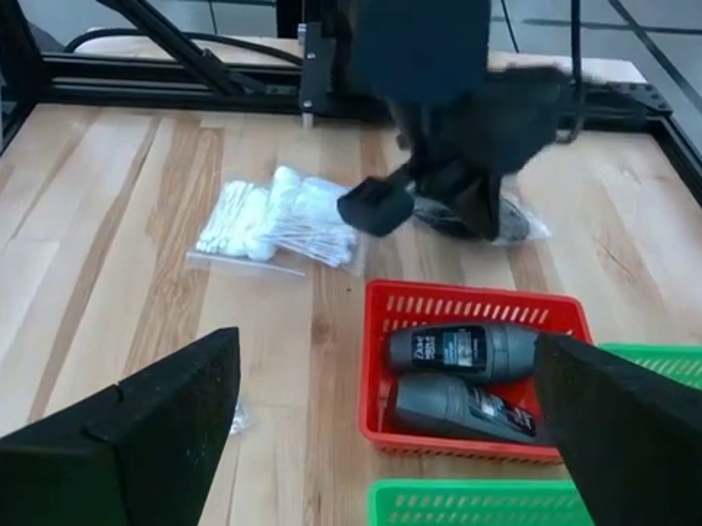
Query: What is the distance between the camera and the spot at pixel 408,37, in millimetres? A rough figure will do.
Result: About 203 mm
Query: Which one is deeper in the image, the spot at pixel 525,297 or the spot at pixel 119,193?
Result: The spot at pixel 119,193
Query: Measure the straight-line distance from the spot at pixel 408,37 to the spot at pixel 119,193. Measure in millimetres. A rough figure will do.
Result: About 347 mm
